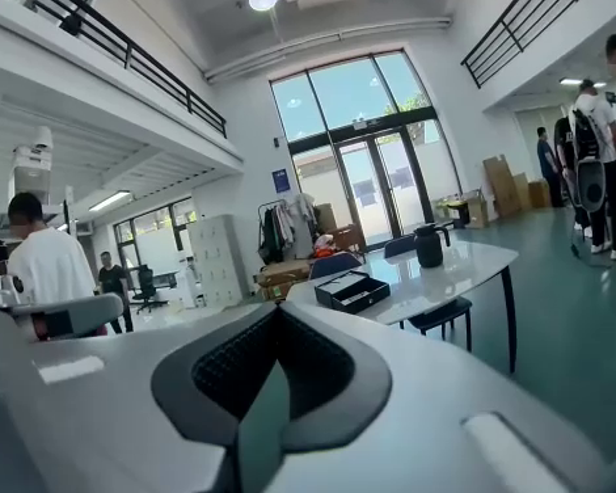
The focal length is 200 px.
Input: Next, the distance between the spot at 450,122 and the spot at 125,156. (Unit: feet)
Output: Straight line: 18.6 ft.
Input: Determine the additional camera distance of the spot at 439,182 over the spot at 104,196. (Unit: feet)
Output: by 3.6 ft
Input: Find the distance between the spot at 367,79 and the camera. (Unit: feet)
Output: Its depth is about 10.9 ft.
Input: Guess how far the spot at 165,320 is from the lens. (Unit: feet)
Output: Depth: 10.6 ft.
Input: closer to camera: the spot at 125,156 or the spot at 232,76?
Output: Closer: the spot at 125,156
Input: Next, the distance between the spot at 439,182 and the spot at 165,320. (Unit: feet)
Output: My estimate is 19.8 ft.
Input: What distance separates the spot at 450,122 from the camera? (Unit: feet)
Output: 10.2 ft.
